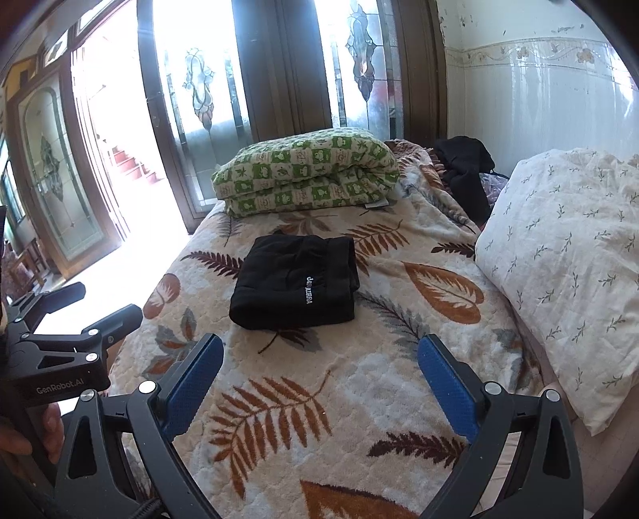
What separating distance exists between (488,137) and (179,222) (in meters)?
2.108

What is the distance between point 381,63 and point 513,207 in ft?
3.357

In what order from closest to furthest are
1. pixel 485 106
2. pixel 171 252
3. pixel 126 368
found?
pixel 126 368 < pixel 485 106 < pixel 171 252

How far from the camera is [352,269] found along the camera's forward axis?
395 mm

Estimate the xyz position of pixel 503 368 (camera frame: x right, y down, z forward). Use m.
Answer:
(0.261, 0.145, 0.248)

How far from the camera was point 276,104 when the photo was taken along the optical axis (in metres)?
1.020

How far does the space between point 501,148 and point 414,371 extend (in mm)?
974

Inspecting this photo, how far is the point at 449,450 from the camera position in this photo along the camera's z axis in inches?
7.50

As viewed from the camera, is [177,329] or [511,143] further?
[511,143]

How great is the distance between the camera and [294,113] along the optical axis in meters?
1.045

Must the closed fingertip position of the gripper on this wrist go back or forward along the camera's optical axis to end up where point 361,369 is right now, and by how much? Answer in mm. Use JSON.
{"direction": "forward", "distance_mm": 162}

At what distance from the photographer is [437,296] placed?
1.209 ft

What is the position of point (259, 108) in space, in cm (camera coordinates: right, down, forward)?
(-29.8, -80.3, 104.1)

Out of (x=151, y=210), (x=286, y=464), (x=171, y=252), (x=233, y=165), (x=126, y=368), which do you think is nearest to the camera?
(x=286, y=464)

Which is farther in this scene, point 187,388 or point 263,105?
point 263,105

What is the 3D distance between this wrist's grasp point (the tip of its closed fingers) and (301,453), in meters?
0.195

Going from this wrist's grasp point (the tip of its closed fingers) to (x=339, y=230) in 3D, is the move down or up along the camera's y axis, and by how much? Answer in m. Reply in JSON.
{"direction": "up", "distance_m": 0.113}

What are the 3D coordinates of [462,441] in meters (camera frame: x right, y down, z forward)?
(0.171, 0.208, 0.195)

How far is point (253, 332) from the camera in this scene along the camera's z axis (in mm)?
355

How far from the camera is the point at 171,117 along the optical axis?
1075mm

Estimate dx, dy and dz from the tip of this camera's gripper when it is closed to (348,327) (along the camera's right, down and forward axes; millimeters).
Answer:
(44, 53, 217)

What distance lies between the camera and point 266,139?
1150mm

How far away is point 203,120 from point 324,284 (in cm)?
129.7

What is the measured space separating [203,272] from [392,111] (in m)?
1.120

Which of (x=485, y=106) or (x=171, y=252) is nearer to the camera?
(x=485, y=106)

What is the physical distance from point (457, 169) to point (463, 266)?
0.965ft

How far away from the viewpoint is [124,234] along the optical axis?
1.689m
